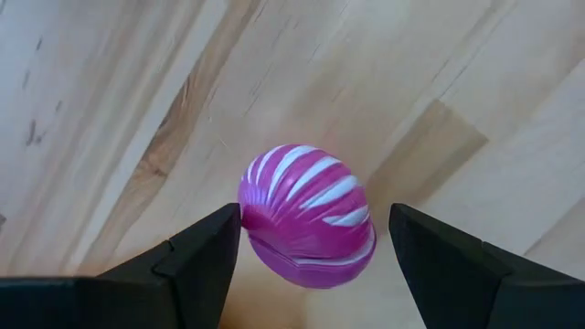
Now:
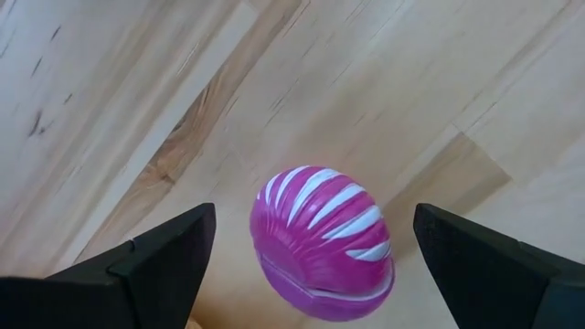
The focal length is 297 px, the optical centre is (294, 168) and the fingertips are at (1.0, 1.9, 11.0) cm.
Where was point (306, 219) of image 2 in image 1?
[284, 192]
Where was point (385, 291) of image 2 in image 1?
[368, 253]
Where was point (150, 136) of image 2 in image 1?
[139, 135]
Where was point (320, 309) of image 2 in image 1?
[306, 276]
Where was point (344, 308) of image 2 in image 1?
[329, 273]
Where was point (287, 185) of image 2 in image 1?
[265, 165]
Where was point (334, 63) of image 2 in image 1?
[304, 45]
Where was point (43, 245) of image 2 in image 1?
[54, 245]
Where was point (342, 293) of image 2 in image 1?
[326, 259]
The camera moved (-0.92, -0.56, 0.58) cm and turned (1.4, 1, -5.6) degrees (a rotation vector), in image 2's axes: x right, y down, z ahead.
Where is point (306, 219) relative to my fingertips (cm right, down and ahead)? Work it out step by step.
Match in image 1: (284, 192)
Lens distortion: small
With the camera's turn undone = (284, 192) rotated by (-1.4, -1, 5.6) degrees = (276, 198)
Shift in x = 276 - 306 = -30 px
Pixels from centre = 276 - 294 = -18 px
Depth = (focal length · move right - pixels from centre · move ahead) / shift = (297 · (-0.92) - (-18) · 0.58) / (-30) = (-273.24 - (-10.44)) / (-30) = -262.8 / (-30) = 8.8 cm
Right of the camera = (x - centre x) · depth / focal length = (306 - 294) · 8.8 / 297 = 0.4 cm
Down from the camera = (y - centre y) · depth / focal length = (219 - 168) · 8.8 / 297 = 1.5 cm
From the fingertips = (right, down, depth) - fingertips = (0.4, 1.5, 8.8) - (1.0, 1.9, 11.0) = (-0.6, -0.4, -2.2) cm
Between the fingers? maybe
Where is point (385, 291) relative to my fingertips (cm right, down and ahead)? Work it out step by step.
Match in image 1: (368, 253)
Lens distortion: small
With the camera's turn undone = (368, 253) rotated by (-1.4, -1, 5.6) degrees = (354, 267)
Shift in x = 354 - 385 = -31 px
Pixels from centre = 354 - 294 = 60 px
Depth = (focal length · move right - pixels from centre · move ahead) / shift = (297 · (-0.92) - 60 · 0.58) / (-31) = (-273.24 - 34.8) / (-31) = -308.04 / (-31) = 9.9 cm
Right of the camera = (x - centre x) · depth / focal length = (385 - 294) · 9.9 / 297 = 3.0 cm
Down from the camera = (y - centre y) · depth / focal length = (291 - 168) · 9.9 / 297 = 4.1 cm
From the fingertips = (right, down, depth) - fingertips = (3.0, 4.1, 9.9) - (1.0, 1.9, 11.0) = (2.0, 2.2, -1.1) cm
Between the fingers? no
